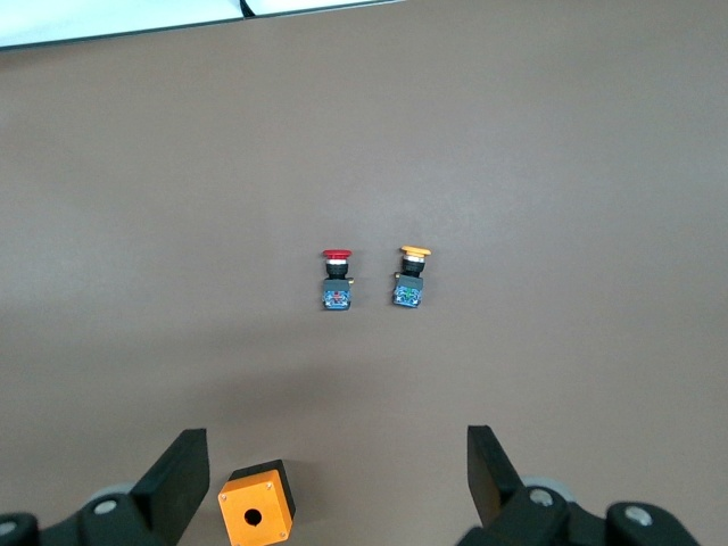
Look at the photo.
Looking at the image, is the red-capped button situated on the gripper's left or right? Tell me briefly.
The red-capped button? left.

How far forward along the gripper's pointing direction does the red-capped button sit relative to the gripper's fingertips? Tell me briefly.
16.3 inches or so.

